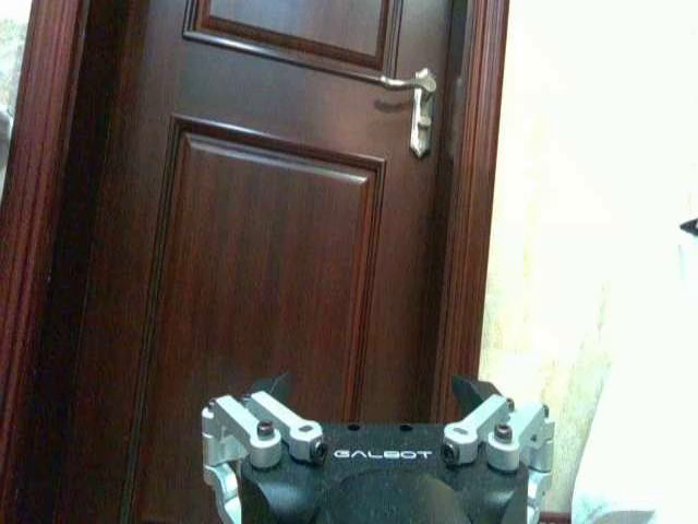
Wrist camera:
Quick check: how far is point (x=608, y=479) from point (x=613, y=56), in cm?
62.6 centimeters
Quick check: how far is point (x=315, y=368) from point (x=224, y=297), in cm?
21.5 centimeters
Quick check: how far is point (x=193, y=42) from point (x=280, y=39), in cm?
17.8 centimeters
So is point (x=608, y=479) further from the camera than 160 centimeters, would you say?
no
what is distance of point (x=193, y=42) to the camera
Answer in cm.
73.3 centimeters
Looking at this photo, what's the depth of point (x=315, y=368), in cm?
73.3 centimeters
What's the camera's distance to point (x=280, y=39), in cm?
75.4 centimeters
